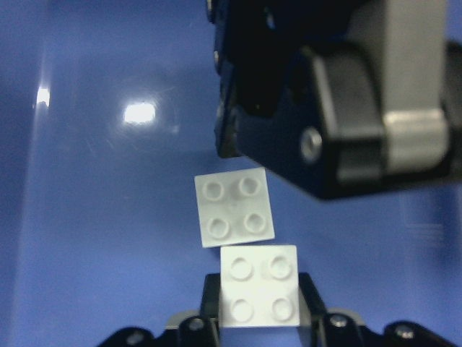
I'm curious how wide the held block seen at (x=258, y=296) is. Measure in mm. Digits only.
32
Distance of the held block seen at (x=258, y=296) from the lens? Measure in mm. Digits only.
137
